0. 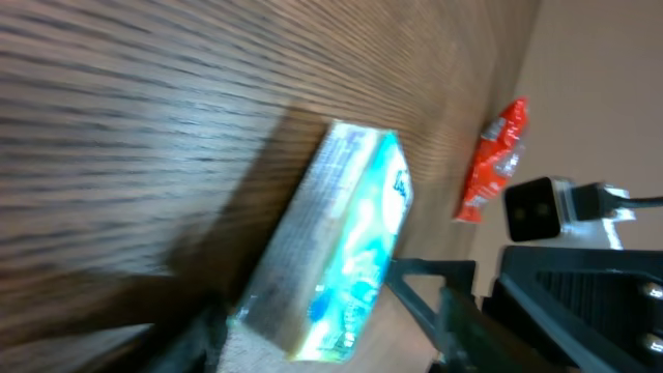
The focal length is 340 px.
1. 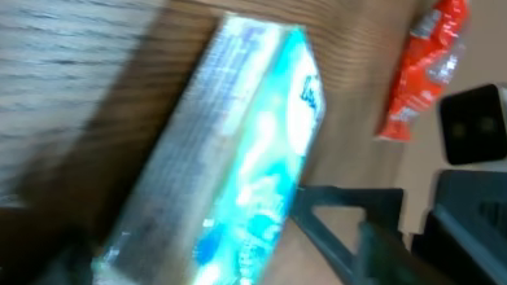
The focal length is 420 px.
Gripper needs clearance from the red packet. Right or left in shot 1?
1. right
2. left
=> 2
